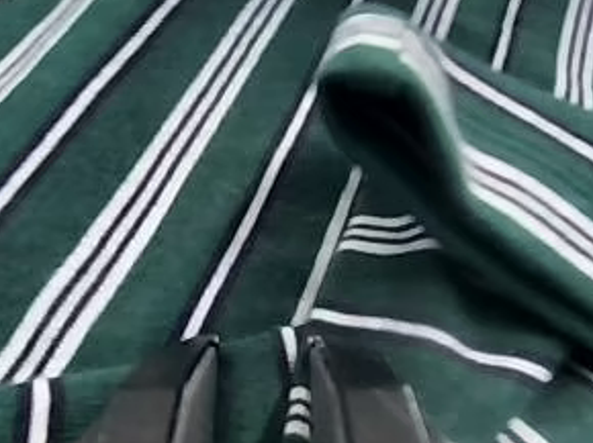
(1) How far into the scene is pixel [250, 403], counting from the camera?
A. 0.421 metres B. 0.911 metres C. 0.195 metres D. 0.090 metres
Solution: D. 0.090 metres
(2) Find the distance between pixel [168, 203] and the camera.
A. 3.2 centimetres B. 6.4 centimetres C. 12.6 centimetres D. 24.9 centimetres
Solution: C. 12.6 centimetres
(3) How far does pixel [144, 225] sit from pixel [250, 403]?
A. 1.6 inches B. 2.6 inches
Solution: A. 1.6 inches
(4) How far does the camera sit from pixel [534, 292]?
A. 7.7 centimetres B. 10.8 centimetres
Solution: B. 10.8 centimetres
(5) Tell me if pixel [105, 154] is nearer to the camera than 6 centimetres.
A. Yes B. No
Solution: B. No
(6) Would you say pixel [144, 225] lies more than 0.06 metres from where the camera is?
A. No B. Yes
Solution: B. Yes
